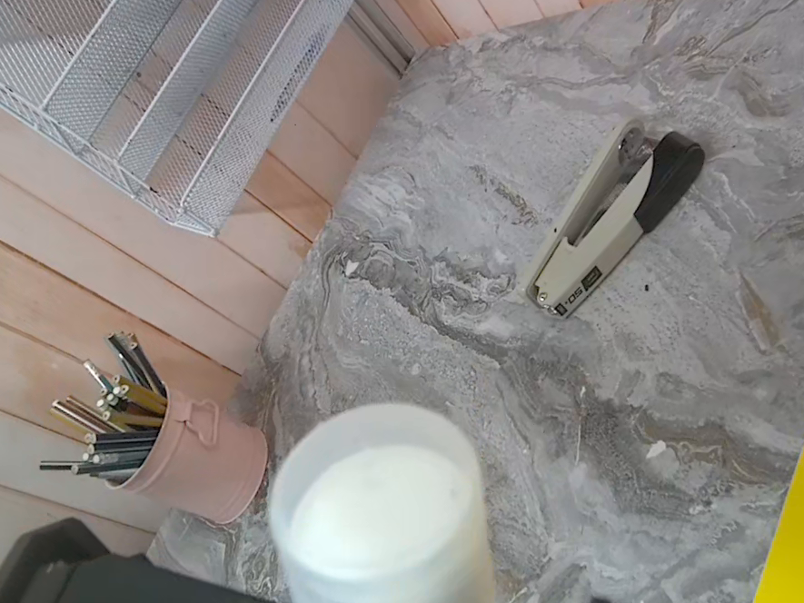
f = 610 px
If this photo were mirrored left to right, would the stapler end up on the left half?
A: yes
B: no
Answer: A: yes
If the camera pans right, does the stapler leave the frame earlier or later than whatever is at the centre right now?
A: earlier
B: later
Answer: B: later
